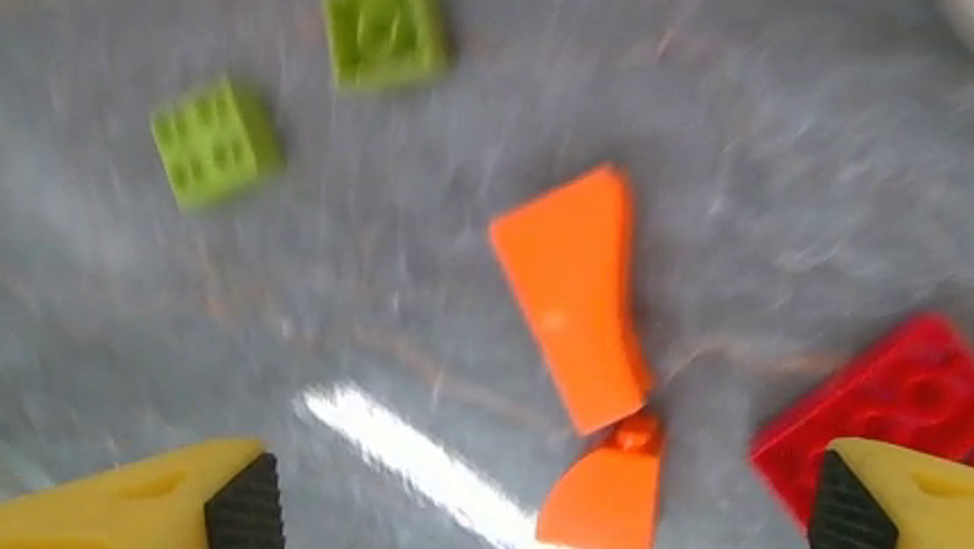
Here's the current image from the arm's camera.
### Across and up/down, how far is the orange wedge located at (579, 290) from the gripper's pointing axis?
1.0 cm to the right, then 7.1 cm down

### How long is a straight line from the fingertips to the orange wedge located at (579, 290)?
about 15.3 cm

